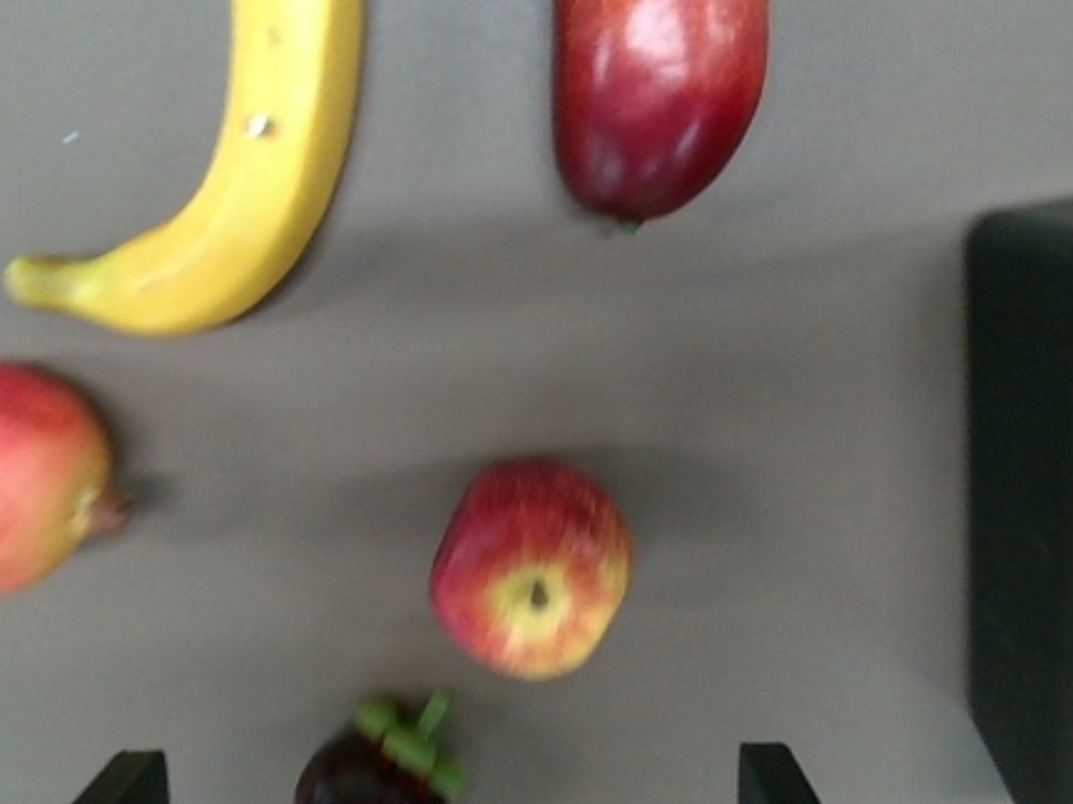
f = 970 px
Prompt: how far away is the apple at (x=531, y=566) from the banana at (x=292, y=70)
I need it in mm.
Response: 171 millimeters

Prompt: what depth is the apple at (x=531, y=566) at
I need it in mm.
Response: 316 millimeters

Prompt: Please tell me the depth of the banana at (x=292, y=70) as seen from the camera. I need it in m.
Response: 0.287 meters

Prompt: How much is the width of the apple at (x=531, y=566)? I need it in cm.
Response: 6.4 centimeters

